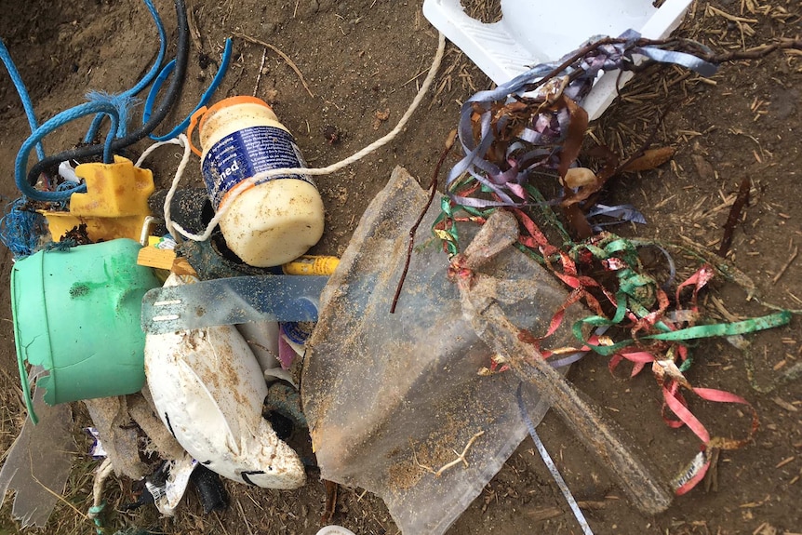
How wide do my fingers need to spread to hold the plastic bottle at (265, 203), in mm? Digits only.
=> 72
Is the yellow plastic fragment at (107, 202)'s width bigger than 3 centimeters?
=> yes
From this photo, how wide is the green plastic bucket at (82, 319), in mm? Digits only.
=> 114
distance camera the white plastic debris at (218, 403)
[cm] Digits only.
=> 55.6
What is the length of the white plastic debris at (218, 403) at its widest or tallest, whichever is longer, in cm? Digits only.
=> 16.8
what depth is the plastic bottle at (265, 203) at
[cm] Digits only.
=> 53.8
